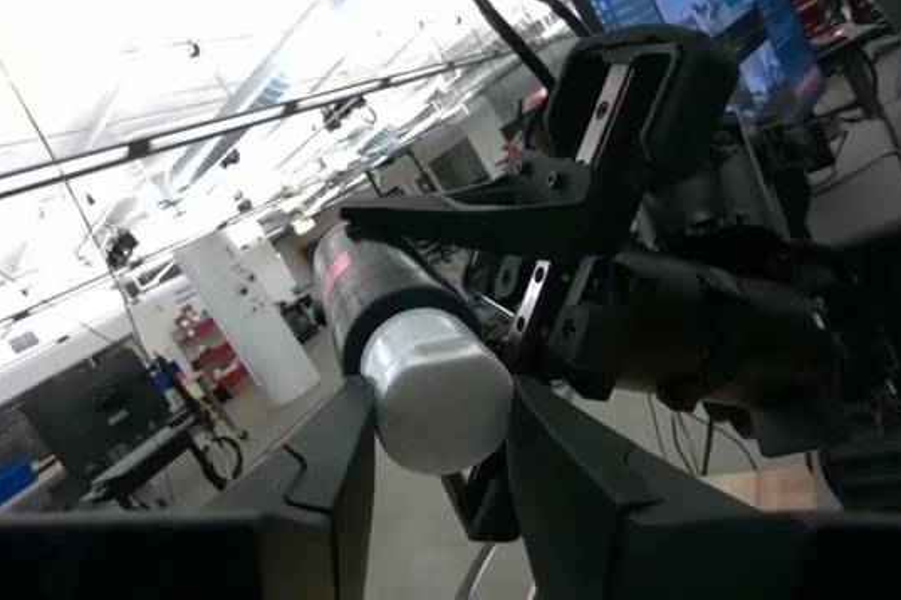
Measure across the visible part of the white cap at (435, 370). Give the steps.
Physical size ~ 3.3 cm
Edge pixels: (419, 309), (462, 470)
Apparent size = sqrt((462 - 419)**2 + (470 - 309)**2) = 167 px
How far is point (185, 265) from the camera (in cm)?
493.7
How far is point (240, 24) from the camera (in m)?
3.58
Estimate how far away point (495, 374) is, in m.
0.10
